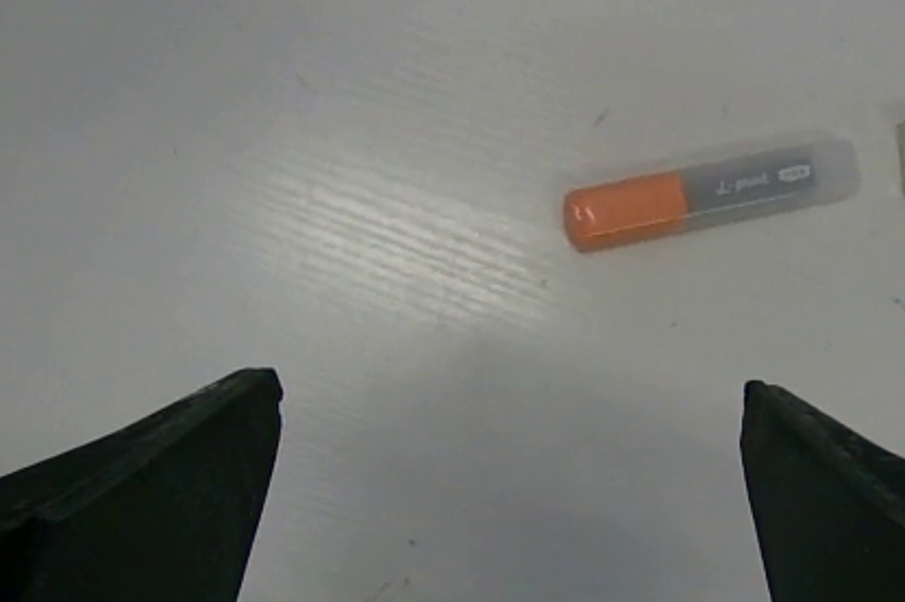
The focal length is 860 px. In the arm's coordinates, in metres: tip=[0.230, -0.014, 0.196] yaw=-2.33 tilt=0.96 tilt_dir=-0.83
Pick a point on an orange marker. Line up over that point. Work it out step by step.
Orange marker: pixel (710, 192)
Where the gripper would land: (476, 377)
Gap right in the picture ≈ 0.088 m
Gap up in the picture ≈ 0.071 m
Picture right, in the arm's axes = (cos(yaw), sin(yaw)) = (cos(-2.33), sin(-2.33)) = (-0.688, -0.725)
Picture up, in the arm's axes = (-sin(yaw), cos(yaw)) = (0.725, -0.688)
Move = gap right × picture right + gap up × picture up = 0.088 × (-0.688, -0.725) + 0.071 × (0.725, -0.688) = (-0.009, -0.113) m
Goal = tip + move = (0.230, -0.014) + (-0.009, -0.113) = (0.221, -0.127) m
Length of the move = √((-0.009)² + (-0.113)²) = 0.113 m
Lined up before the move (within 0.02 m)? 0.113 ≥ 0.02, so no
